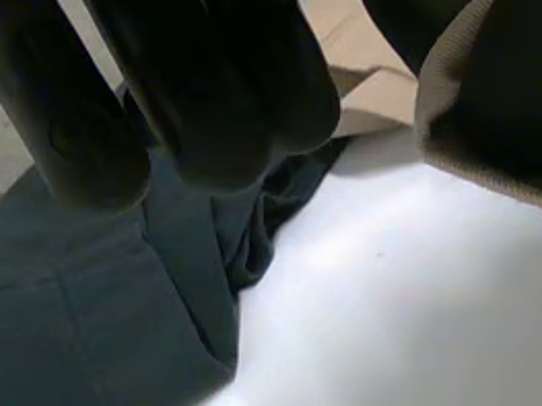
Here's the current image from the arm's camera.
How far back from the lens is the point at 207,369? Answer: Roughly 239 mm from the viewpoint.
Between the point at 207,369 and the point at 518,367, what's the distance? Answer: They're about 105 mm apart.
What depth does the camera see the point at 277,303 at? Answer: Its depth is about 257 mm.
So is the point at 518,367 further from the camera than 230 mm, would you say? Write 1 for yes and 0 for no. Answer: 0
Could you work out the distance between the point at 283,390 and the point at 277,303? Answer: That's roughly 43 mm.
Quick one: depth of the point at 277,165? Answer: Estimated at 308 mm.
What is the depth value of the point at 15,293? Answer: Estimated at 270 mm.
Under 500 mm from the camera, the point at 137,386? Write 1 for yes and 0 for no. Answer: 1
